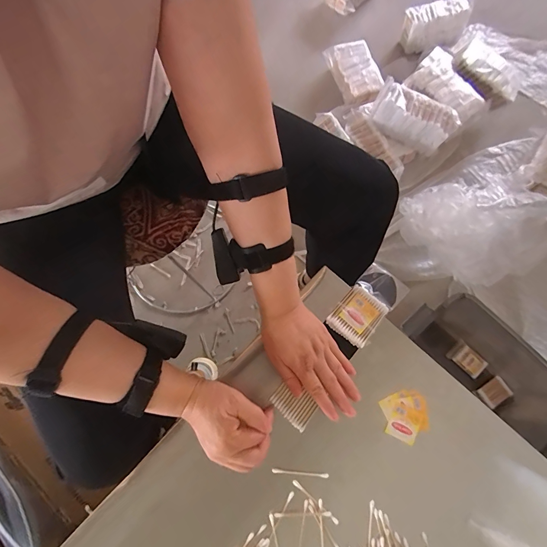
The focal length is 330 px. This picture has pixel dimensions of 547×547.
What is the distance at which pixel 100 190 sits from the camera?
422mm

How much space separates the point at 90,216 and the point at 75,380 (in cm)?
27.9

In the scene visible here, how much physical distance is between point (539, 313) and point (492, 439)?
660 millimetres

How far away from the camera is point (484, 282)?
2.950 ft

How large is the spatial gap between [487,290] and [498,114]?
63.4 centimetres

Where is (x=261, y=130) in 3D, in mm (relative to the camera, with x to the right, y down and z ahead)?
(-12, -141, 319)

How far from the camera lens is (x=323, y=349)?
43.3cm

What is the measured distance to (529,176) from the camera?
0.870 meters

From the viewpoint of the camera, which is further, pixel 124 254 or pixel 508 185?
pixel 508 185

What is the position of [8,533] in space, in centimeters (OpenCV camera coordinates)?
(-37.6, 36.9, 46.2)

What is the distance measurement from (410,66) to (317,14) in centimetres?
37.2

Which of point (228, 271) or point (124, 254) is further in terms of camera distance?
point (124, 254)

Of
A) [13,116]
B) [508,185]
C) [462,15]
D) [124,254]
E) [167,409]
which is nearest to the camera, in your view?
[13,116]

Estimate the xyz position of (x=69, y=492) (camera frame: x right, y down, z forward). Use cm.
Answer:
(-35.5, 38.1, 56.6)

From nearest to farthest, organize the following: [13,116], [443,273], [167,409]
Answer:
1. [13,116]
2. [167,409]
3. [443,273]

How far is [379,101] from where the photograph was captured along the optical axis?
926 millimetres

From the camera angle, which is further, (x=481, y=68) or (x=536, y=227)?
(x=481, y=68)

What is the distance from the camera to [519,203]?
0.725 metres

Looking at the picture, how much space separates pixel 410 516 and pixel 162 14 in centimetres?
57.5

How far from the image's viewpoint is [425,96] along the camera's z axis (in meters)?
0.872

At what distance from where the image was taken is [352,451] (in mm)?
424

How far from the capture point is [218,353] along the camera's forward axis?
2.939ft

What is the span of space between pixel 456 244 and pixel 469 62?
64.2 cm
